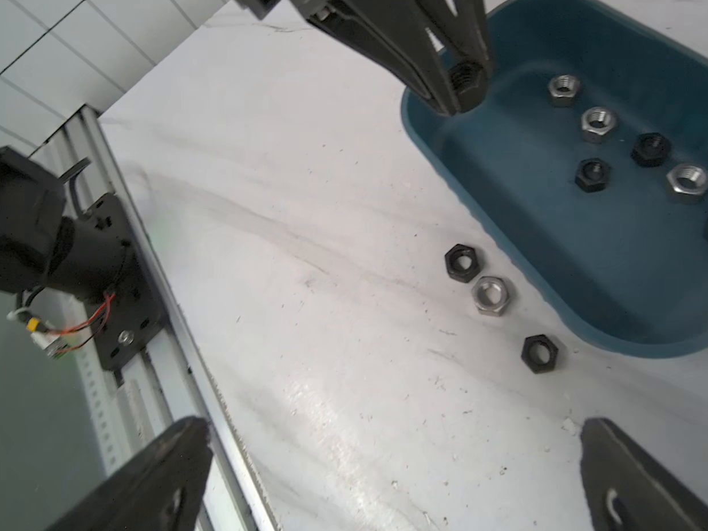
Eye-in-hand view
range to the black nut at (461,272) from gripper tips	19.3 centimetres
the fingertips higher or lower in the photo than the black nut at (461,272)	lower
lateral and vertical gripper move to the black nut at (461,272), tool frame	right 4.6 centimetres, then down 7.0 centimetres
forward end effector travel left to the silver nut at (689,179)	19.0 centimetres
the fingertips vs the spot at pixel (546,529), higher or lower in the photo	higher
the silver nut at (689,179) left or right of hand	right
